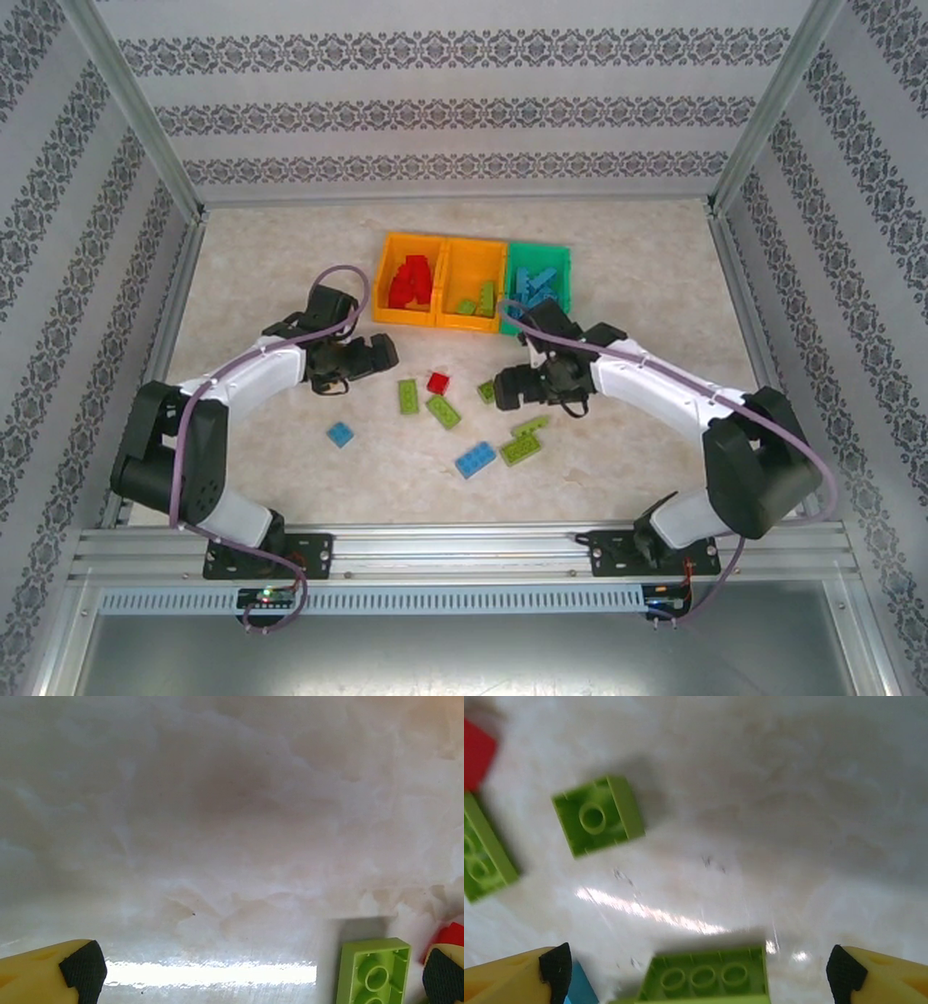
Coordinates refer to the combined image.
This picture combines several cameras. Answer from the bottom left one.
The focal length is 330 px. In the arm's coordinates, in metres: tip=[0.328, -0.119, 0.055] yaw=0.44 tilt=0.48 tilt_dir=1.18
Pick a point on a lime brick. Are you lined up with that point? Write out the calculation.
Lime brick: at (371, 985)
Spot straight below the gripper: (224, 909)
Error right in the image ≈ 0.066 m
Error up in the image ≈ -0.041 m
Image right, in the arm's axes = (cos(yaw), sin(yaw)) = (cos(0.44), sin(0.44)) = (0.905, 0.426)
Image up, in the arm's axes = (-sin(yaw), cos(yaw)) = (-0.426, 0.905)
Move = error right × image right + error up × image up = 0.066 × (0.905, 0.426) + (-0.041) × (-0.426, 0.905) = (0.077, -0.009) m
Goal = tip + move = (0.328, -0.119) + (0.077, -0.009) = (0.405, -0.128) m
Length of the move = √(0.077² + (-0.009)²) = 0.078 m
Lined up (within 0.02 m)? 0.078 ≥ 0.02, so no
